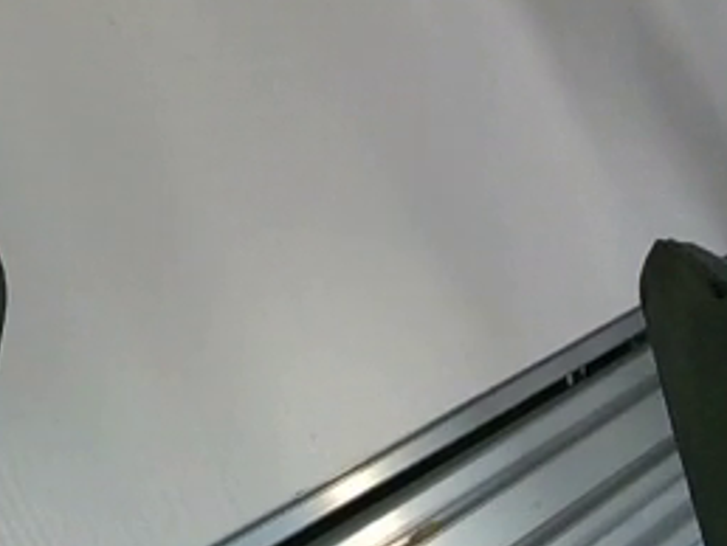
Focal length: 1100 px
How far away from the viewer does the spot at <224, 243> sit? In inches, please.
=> Depth: 18.4 inches.
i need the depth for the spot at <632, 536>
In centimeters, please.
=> 53.7 centimeters or so.
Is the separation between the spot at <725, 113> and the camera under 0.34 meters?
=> No
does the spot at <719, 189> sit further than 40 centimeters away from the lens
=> Yes
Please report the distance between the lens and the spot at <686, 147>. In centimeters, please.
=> It's 63.3 centimeters away.
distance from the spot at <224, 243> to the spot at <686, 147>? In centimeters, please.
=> My estimate is 30.2 centimeters.
